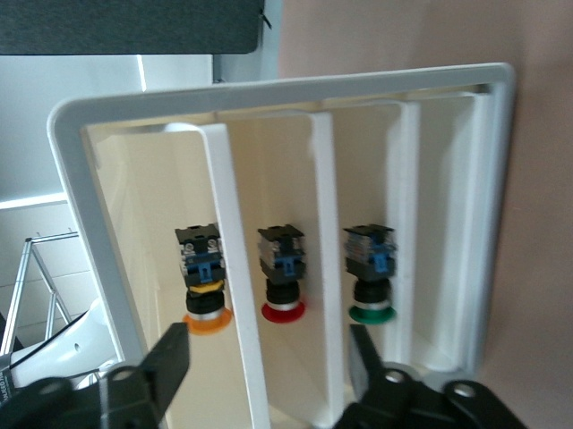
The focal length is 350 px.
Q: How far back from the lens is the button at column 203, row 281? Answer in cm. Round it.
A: 23cm or so.
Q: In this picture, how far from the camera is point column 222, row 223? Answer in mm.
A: The depth is 175mm.
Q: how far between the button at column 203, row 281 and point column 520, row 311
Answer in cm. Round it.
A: approx 25cm
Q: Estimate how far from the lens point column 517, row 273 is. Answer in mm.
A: I'd estimate 280mm.
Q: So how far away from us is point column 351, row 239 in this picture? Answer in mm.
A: Its depth is about 287mm.
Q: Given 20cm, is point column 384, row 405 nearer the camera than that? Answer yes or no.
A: yes
